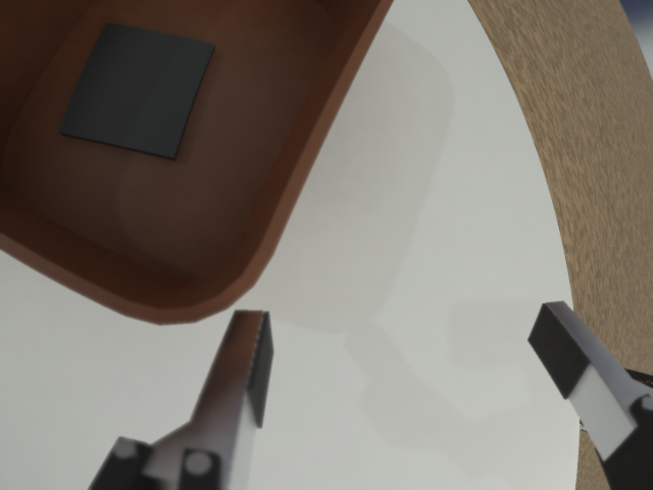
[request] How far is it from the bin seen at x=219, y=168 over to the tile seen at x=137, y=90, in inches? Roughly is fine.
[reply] 2 inches.
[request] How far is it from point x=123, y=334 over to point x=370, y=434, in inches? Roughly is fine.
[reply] 6 inches.
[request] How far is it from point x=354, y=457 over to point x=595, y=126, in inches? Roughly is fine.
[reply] 84 inches.
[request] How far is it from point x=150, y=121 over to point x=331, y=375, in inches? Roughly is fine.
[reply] 6 inches.
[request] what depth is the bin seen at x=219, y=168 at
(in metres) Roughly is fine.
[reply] 0.14 metres.
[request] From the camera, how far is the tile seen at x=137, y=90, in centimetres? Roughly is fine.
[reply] 12 centimetres.
